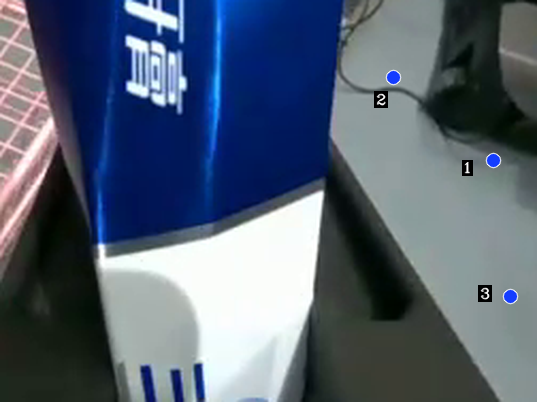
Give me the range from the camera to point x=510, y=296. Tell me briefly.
Looks like 4.6 feet.
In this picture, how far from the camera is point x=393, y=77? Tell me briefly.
Depth: 5.0 feet.
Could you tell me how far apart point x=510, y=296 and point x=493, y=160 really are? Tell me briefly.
Somewhere around 0.9 feet.
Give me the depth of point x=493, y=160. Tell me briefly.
Approximately 5.0 feet.
